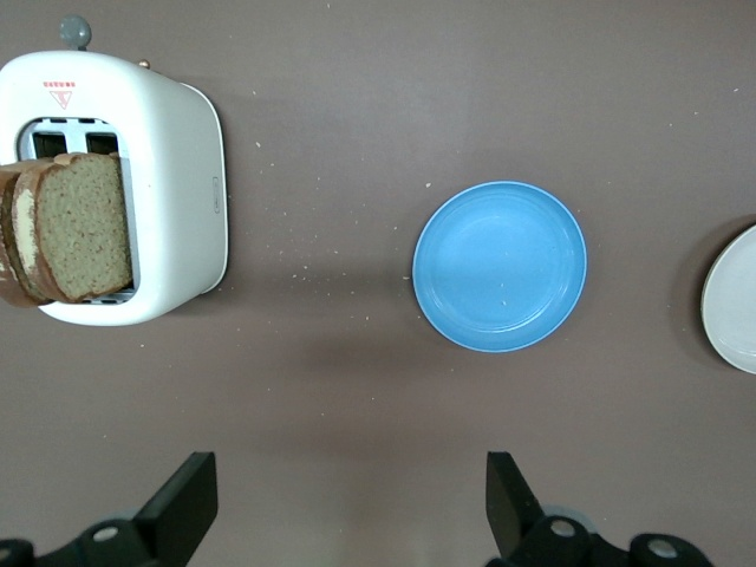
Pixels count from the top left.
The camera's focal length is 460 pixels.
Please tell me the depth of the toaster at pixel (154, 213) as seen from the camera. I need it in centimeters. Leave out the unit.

37.4

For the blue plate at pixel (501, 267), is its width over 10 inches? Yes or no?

no

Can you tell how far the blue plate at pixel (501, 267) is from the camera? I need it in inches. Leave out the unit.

21.2

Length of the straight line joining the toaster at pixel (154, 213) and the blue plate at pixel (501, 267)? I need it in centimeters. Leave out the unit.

36.8

